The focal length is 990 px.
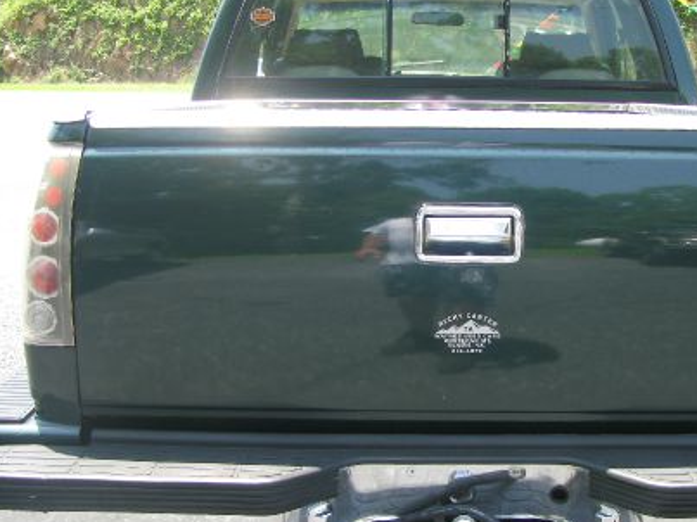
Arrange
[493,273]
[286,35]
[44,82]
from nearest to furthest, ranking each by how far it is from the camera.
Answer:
1. [493,273]
2. [286,35]
3. [44,82]

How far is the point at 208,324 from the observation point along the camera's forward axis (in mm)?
2367

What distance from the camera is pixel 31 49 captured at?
50.9 metres

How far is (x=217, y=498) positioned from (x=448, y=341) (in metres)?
0.63

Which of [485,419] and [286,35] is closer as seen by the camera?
[485,419]

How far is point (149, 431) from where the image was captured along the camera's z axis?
8.04ft

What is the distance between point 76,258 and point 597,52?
2.70m

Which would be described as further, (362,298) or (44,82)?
(44,82)

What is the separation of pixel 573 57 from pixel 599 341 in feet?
7.01

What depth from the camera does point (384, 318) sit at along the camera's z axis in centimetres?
232

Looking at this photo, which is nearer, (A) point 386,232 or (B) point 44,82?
(A) point 386,232

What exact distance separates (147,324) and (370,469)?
63cm

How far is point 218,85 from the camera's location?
426cm

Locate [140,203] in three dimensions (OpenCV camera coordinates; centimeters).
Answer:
(-48, -13, 236)

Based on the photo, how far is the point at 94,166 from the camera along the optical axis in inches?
93.8

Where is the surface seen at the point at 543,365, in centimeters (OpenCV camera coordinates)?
(46, 25, 232)

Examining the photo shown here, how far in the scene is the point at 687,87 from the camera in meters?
4.02

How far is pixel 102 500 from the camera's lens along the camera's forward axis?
2.25 meters

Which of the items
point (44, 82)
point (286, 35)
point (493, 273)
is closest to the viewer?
point (493, 273)

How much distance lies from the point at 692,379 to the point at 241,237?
1.12 metres

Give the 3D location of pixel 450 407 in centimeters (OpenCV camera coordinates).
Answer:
(24, 35, 234)

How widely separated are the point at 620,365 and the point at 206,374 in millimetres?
985

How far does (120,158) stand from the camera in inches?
93.6
